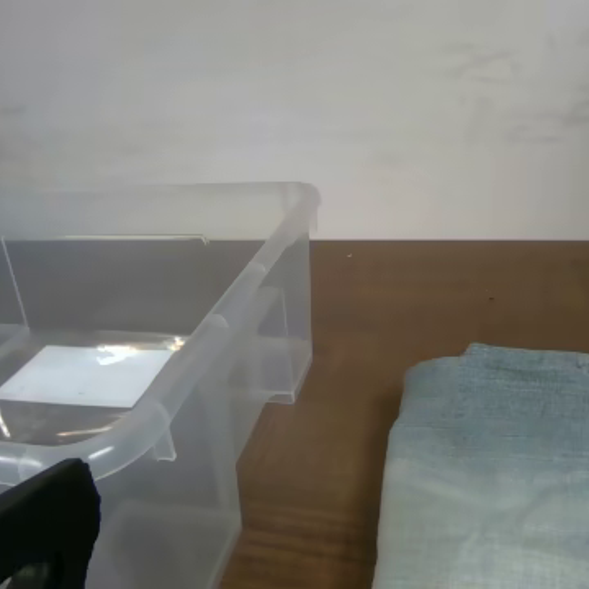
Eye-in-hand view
Distance from the fingertips to the grey jeans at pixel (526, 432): 0.202 m.
